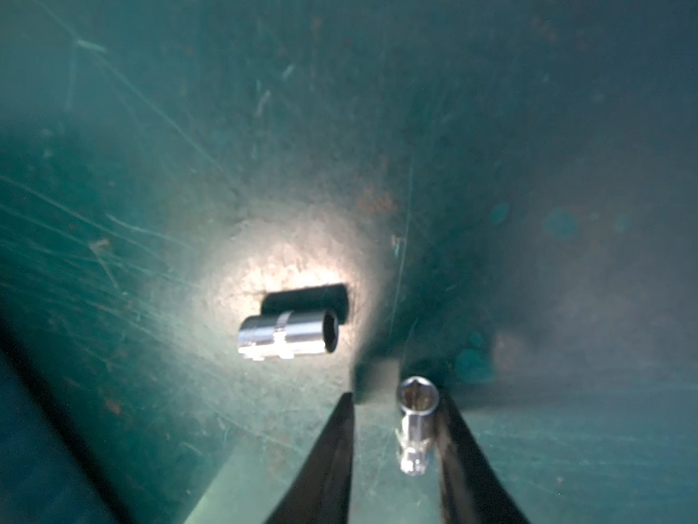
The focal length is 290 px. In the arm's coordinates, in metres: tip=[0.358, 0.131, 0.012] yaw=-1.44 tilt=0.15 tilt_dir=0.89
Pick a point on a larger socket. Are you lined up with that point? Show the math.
Larger socket: at (288, 338)
Going straight down, the gripper lands at: (390, 412)
Gap right in the image ~ -0.027 m
Gap up in the image ~ 0.033 m
Image right, in the arm's axes = (cos(yaw), sin(yaw)) = (cos(-1.44), sin(-1.44)) = (0.130, -0.991)
Image up, in the arm's axes = (-sin(yaw), cos(yaw)) = (0.991, 0.130)
Move = gap right * image right + gap up * image up = -0.027 * (0.130, -0.991) + 0.033 * (0.991, 0.130) = (0.029, 0.031) m
New position = tip + move = (0.358, 0.131) + (0.029, 0.031) = (0.387, 0.162) m
Distance to move = sqrt(0.029**2 + 0.031**2) = 0.042 m
Lined up (within 0.02 m)? 0.042 >= 0.02, so no
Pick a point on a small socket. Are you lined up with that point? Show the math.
Small socket: at (416, 421)
Going straight down, the gripper lands at: (390, 412)
Gap right in the image ~ 0.008 m
Gap up in the image ~ 0.009 m (measured in the arm's xy plane; from this camera angle, the point appears below the landing spot)
Image right, in the arm's axes = (cos(yaw), sin(yaw)) = (cos(-1.44), sin(-1.44)) = (0.130, -0.991)
Image up, in the arm's axes = (-sin(yaw), cos(yaw)) = (0.991, 0.130)
Move = gap right * image right + gap up * image up = 0.008 * (0.130, -0.991) + 0.009 * (0.991, 0.130) = (0.010, -0.007) m
New position = tip + move = (0.358, 0.131) + (0.010, -0.007) = (0.368, 0.124) m
Distance to move = sqrt(0.010**2 + (-0.007)**2) = 0.012 m
Lined up (within 0.02 m)? 0.012 < 0.02, so yes
